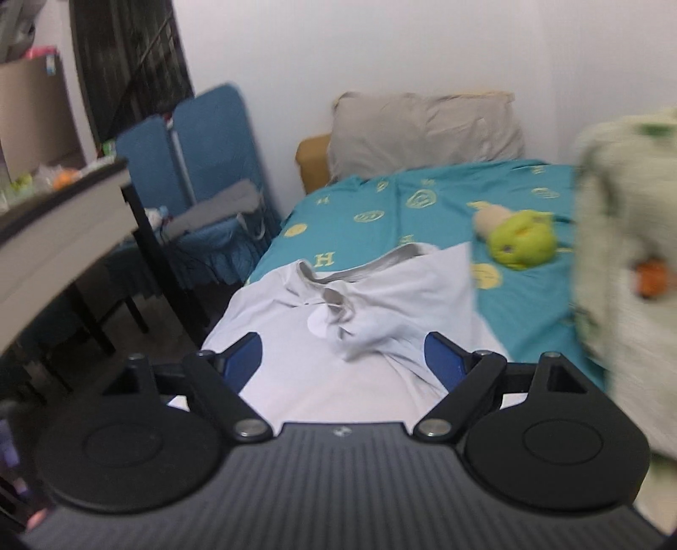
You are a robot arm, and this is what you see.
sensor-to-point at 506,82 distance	97.4 centimetres
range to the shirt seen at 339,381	36.8 centimetres
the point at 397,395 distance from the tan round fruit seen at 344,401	not in view
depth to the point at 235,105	116.3 centimetres
